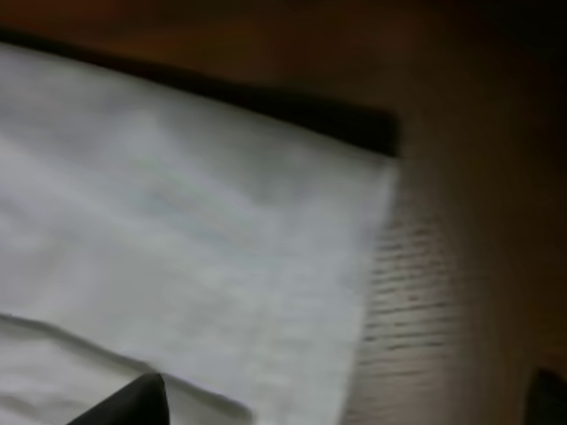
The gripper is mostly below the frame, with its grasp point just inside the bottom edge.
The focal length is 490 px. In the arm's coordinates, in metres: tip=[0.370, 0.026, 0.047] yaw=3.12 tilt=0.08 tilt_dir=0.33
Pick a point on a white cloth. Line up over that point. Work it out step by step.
White cloth: at (123, 229)
Spot straight below the gripper: (358, 260)
Error right in the picture ~ -0.073 m
Error up in the picture ~ 0.007 m
Picture right, in the arm's axes = (cos(yaw), sin(yaw)) = (cos(3.12), sin(3.12)) = (-1.000, 0.022)
Picture up, in the arm's axes = (-sin(yaw), cos(yaw)) = (-0.022, -1.000)
Move = error right * picture right + error up * picture up = -0.073 * (-1.000, 0.022) + 0.007 * (-0.022, -1.000) = (0.073, -0.009) m
New position = tip + move = (0.370, 0.026) + (0.073, -0.009) = (0.443, 0.017) m
Length of the move = sqrt(0.073**2 + (-0.009)**2) = 0.074 m
Lined up before moving (within 0.02 m)? 0.074 >= 0.02, so no
